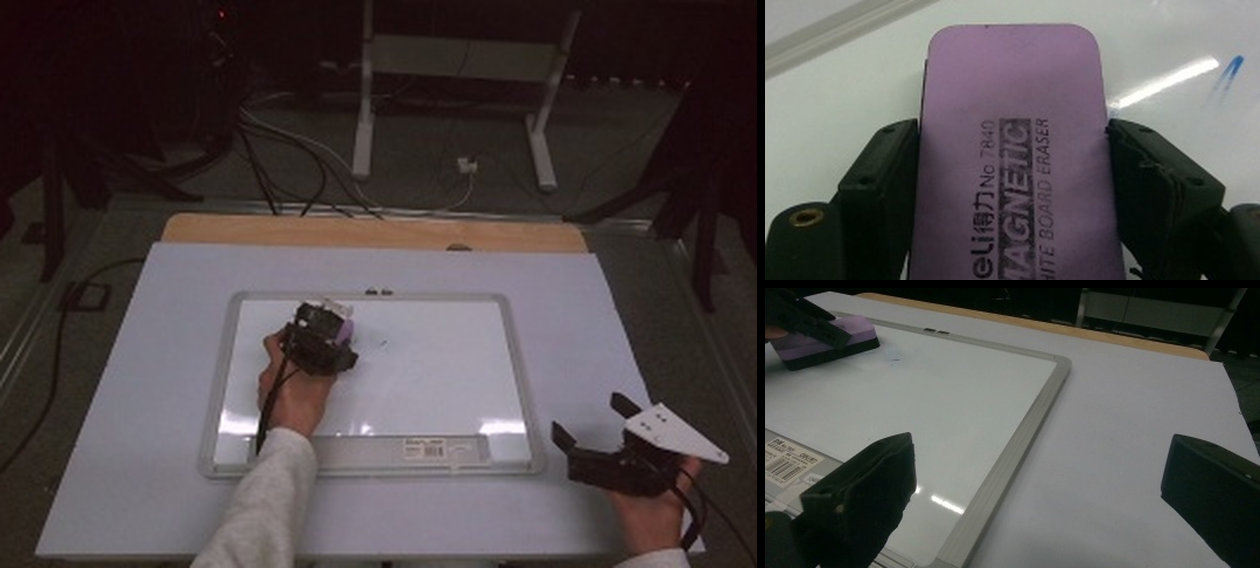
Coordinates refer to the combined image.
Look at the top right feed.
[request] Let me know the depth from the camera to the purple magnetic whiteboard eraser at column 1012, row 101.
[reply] 3.8 in.
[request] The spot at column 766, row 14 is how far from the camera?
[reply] 7.1 in.
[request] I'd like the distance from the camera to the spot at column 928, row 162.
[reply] 3.5 in.
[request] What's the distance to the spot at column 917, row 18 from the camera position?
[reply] 6.3 in.
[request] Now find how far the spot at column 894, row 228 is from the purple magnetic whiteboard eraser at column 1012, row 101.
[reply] 1.7 in.
